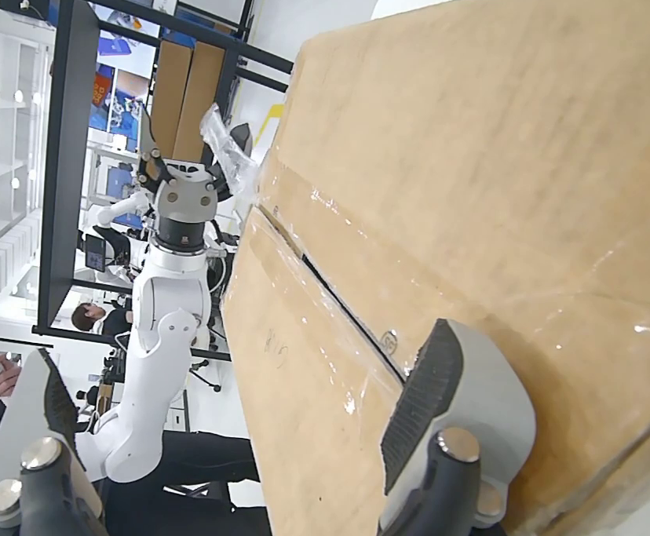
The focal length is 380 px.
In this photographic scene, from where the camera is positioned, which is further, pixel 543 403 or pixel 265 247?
pixel 265 247

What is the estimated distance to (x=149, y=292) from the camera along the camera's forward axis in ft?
1.51

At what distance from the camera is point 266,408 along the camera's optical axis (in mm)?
233

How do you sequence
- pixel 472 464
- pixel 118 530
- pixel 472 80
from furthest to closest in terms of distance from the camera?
pixel 118 530
pixel 472 80
pixel 472 464

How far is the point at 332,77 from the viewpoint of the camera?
264mm

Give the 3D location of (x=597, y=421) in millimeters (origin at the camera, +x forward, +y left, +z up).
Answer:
(102, -69, -40)

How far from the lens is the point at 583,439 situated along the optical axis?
103 millimetres

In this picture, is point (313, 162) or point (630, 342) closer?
point (630, 342)

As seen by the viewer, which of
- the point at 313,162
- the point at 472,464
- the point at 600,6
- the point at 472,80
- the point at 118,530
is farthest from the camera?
the point at 118,530

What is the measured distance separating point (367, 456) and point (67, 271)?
3.407 feet

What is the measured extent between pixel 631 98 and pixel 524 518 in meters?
0.12

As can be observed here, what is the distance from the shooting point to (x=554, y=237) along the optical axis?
0.408 feet

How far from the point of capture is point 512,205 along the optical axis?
13.2cm

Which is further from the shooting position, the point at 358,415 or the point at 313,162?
the point at 313,162

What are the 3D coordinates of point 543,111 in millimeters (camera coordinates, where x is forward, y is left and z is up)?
(138, -70, 50)

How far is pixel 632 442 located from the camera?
95 mm

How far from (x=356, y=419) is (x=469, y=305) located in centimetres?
7.9

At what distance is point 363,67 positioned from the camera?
234mm

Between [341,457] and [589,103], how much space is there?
0.529ft

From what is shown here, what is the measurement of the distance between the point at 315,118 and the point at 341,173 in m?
0.09

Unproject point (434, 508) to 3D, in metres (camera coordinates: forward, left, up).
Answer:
(0.070, -0.021, -0.046)

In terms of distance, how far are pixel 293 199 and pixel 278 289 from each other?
0.07 meters

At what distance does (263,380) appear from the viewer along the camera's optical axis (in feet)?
0.81
